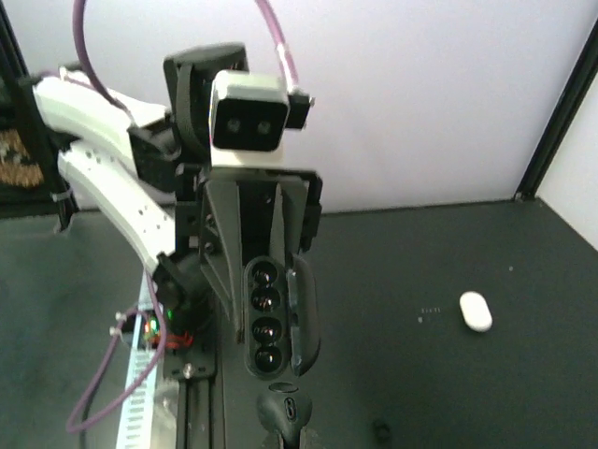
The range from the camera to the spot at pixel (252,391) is 21 inches.
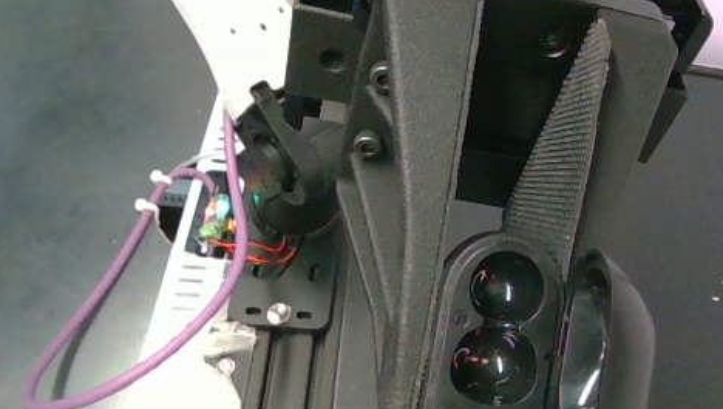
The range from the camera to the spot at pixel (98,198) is 21 inches.
